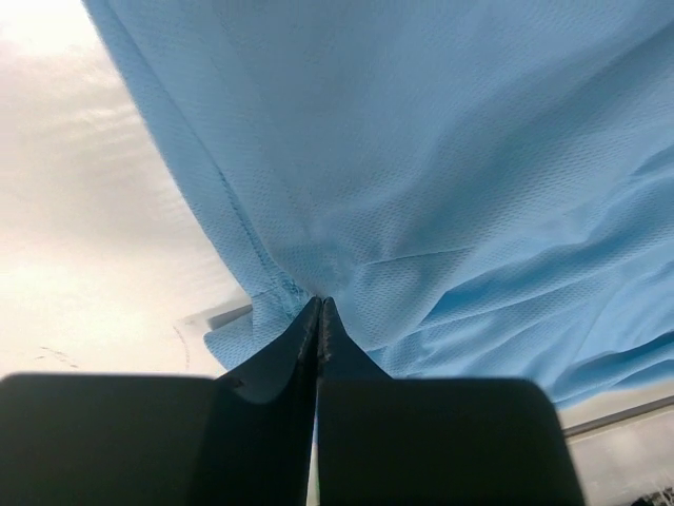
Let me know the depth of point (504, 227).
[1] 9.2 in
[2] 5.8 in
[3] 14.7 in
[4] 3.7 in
[2] 5.8 in

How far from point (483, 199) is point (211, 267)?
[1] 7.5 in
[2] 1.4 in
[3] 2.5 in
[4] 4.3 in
[4] 4.3 in

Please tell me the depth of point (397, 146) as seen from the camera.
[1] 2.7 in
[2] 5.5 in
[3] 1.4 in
[2] 5.5 in

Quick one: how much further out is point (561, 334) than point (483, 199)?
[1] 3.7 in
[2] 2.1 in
[1] 3.7 in

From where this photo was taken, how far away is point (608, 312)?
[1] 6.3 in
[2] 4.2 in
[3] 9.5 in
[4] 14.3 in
[3] 9.5 in

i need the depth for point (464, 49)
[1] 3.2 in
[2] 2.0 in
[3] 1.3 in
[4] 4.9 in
[4] 4.9 in

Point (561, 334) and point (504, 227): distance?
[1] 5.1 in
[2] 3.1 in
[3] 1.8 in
[1] 5.1 in

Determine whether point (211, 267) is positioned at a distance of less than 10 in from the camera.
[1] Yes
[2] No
[1] Yes

